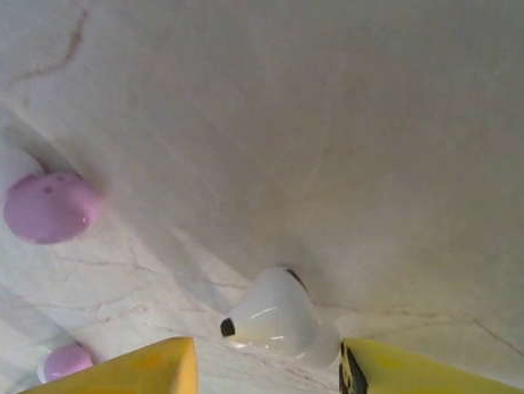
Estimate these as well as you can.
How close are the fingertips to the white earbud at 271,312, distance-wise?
1.1 cm
